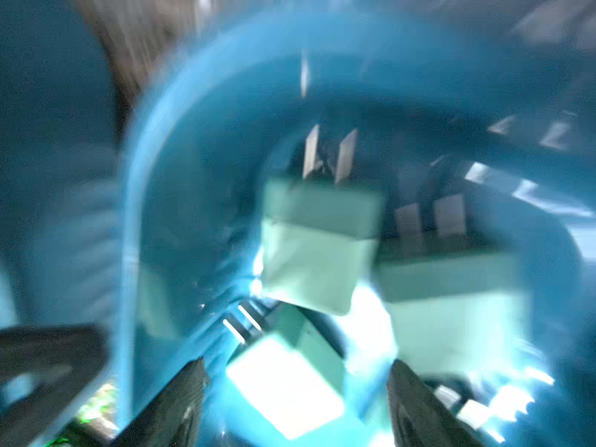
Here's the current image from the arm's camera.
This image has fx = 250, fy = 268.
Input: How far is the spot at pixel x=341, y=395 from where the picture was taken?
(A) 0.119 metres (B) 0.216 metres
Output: A
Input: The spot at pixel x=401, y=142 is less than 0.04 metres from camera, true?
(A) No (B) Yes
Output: A
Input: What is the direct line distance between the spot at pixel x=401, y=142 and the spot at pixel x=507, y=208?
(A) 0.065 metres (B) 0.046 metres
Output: B
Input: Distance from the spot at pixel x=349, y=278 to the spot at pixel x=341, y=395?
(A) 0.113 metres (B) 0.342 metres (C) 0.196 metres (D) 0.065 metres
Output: D
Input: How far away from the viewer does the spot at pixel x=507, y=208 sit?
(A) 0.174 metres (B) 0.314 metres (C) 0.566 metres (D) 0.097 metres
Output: D
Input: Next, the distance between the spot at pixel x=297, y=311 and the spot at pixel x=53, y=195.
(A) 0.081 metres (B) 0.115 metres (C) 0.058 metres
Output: B
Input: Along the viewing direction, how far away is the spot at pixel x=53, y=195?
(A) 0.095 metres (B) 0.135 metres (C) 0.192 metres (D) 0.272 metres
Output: A
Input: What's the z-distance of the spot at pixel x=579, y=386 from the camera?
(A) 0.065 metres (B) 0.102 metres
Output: B
